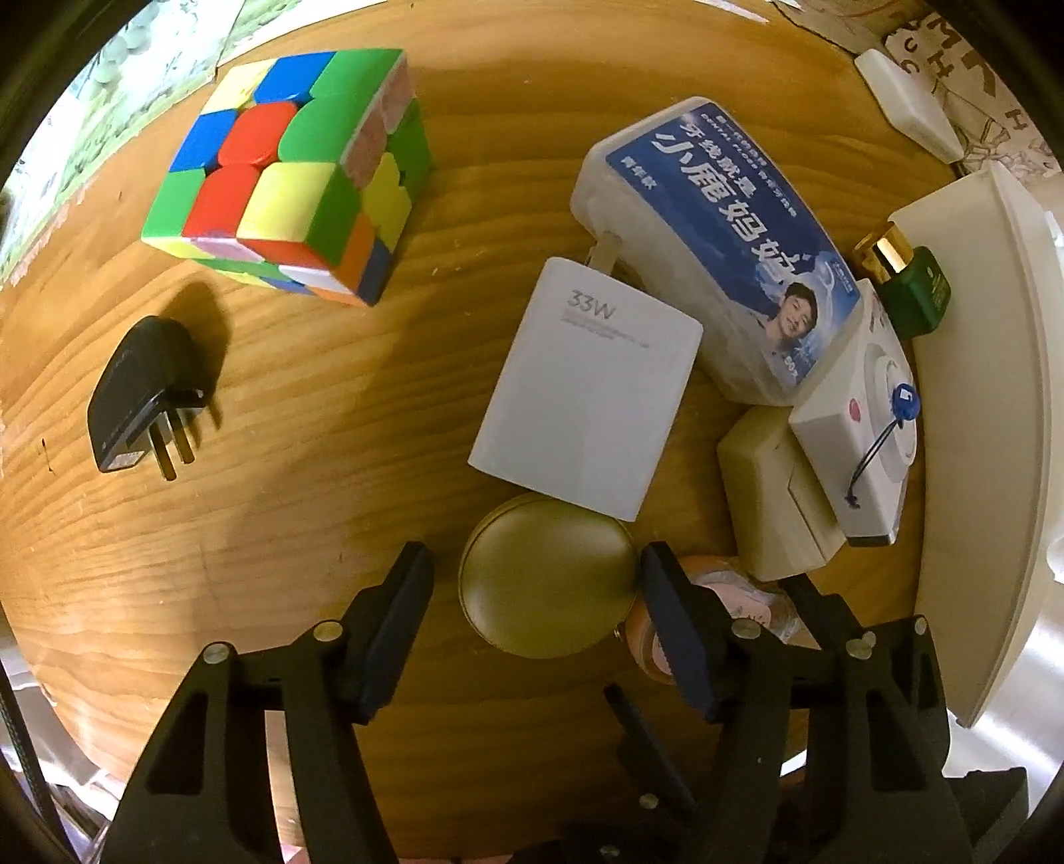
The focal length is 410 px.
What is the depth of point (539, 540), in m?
0.109
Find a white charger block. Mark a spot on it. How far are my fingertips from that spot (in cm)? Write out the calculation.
Where the fingertips would meet: at (532, 551), depth ≈ 13.1 cm
White charger block: at (585, 400), depth ≈ 9.4 cm
Forward = object depth − fingertip depth = 9.4 − 13.1 = -3.7 cm
Right of the fingertips ≈ 1.2 cm
Down from the fingertips ≈ -4.5 cm
Straight-line distance = √(forward² + right² + down²) = √((-3.7)² + 1.2² + (-4.5)²) = 5.9 cm
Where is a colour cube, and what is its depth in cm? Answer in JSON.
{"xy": [290, 187], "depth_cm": 5.6}
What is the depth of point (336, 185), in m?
0.060
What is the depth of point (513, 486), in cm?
12.2
